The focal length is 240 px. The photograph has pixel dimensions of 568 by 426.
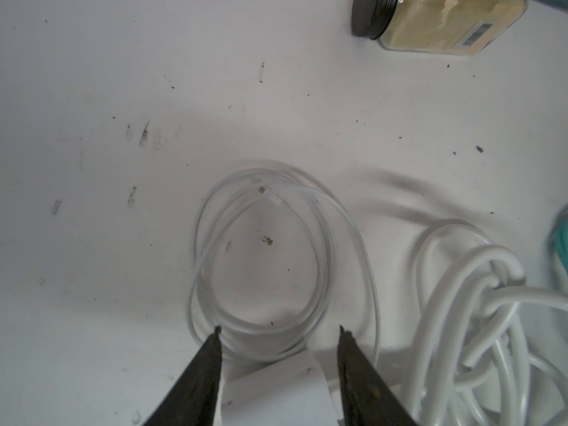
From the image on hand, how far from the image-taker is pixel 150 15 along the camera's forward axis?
0.160 metres

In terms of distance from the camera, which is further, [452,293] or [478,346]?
[478,346]

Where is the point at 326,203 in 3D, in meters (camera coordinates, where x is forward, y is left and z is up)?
(0.160, -0.028, 0.006)

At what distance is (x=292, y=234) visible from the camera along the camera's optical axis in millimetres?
153

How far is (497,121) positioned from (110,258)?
0.292 m

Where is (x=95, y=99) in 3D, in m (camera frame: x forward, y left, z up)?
(0.145, 0.118, 0.067)

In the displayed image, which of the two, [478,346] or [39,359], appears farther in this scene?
[478,346]

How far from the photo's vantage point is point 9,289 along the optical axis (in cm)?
12.3

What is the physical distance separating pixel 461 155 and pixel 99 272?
25.4cm

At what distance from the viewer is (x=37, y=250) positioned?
12.8 cm

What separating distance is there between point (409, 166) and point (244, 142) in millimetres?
119

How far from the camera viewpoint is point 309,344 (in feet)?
0.473

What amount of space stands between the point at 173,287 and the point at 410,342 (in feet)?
0.490

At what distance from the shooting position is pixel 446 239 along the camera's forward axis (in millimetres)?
171

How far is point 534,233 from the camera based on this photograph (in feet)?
0.603

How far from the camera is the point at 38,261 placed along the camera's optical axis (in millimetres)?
127

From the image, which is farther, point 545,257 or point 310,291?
point 545,257

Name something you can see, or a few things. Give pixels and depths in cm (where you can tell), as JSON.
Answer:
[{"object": "thin white cable coil", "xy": [272, 197]}, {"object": "white table", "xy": [86, 185], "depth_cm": 13.7}, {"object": "white charger plug", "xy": [274, 398]}]
